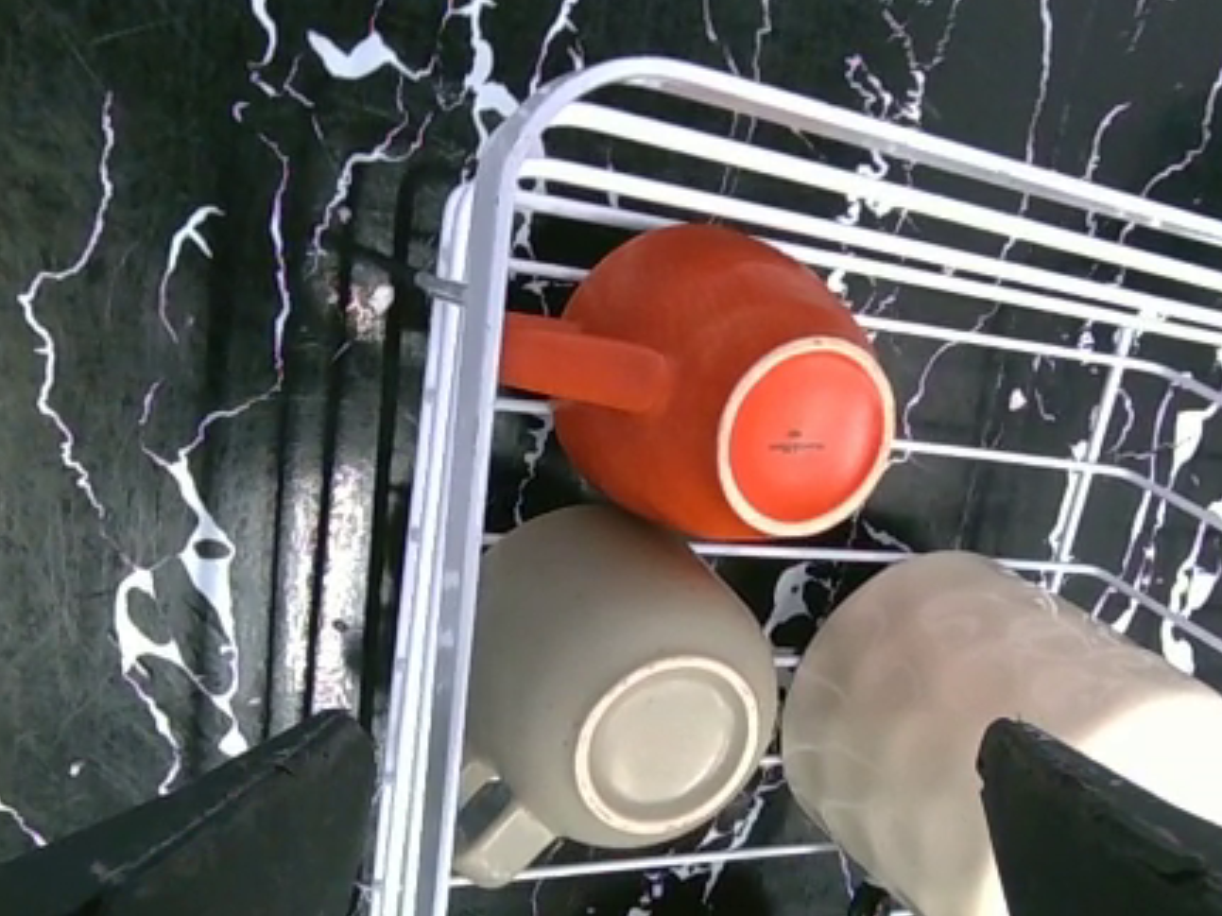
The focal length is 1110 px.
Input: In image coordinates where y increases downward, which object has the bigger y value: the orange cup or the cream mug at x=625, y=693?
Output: the cream mug
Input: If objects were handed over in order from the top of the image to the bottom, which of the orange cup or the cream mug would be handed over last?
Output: the cream mug
